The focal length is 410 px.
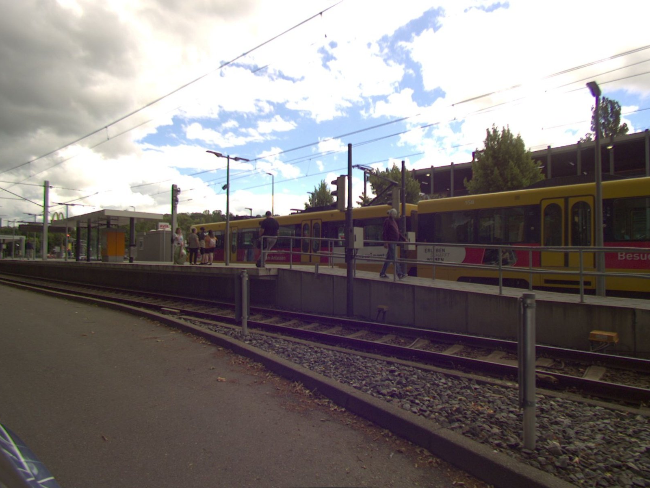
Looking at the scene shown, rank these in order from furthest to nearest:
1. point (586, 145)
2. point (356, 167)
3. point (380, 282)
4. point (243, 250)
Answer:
point (586, 145) → point (243, 250) → point (356, 167) → point (380, 282)

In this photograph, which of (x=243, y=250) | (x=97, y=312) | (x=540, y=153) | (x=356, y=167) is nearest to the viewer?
(x=97, y=312)

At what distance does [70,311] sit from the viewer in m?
10.5

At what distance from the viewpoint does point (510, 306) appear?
7365mm

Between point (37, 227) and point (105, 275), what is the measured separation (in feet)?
64.0

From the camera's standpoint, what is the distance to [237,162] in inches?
628

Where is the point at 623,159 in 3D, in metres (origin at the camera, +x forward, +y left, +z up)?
(38.47, -28.82, 7.94)

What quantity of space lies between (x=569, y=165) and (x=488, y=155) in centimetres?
1612

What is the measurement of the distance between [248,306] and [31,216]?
36667 mm

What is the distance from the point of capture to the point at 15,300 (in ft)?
43.6

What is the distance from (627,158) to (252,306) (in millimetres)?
41808

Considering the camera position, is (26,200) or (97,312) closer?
(97,312)

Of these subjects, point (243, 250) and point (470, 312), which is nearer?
point (470, 312)

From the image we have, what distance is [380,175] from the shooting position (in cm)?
3766

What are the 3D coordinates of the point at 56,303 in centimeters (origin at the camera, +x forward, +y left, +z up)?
(1246, 813, -174)

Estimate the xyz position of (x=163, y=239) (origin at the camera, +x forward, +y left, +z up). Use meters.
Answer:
(33.52, 13.24, 0.38)

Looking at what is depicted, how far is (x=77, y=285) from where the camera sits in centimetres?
1950

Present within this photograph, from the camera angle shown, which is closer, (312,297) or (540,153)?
(312,297)

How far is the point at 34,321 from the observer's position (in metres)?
9.10

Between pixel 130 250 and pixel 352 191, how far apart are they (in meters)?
16.4

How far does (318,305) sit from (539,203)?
752 cm

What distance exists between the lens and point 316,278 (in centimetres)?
1073

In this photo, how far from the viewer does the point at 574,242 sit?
1166 centimetres
